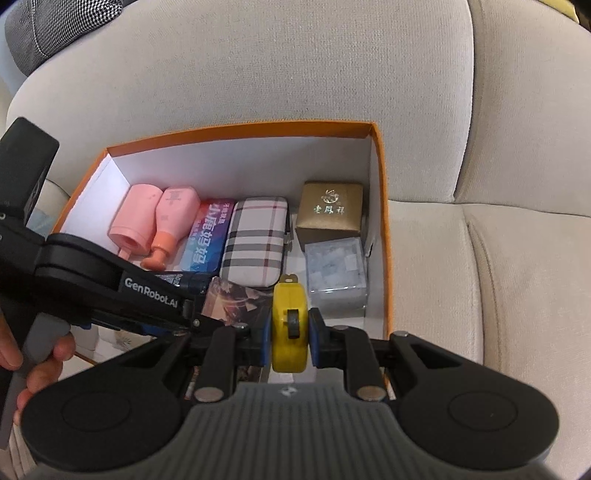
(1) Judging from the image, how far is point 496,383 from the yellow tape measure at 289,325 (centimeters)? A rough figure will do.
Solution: 9 centimeters
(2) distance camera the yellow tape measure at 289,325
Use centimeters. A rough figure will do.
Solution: 12 centimeters
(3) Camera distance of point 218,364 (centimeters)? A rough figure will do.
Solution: 7 centimeters
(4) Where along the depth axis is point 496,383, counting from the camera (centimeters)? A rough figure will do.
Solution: 5 centimeters
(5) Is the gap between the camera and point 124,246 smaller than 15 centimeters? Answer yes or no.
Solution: no
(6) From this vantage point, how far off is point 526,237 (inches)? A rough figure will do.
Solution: 11 inches
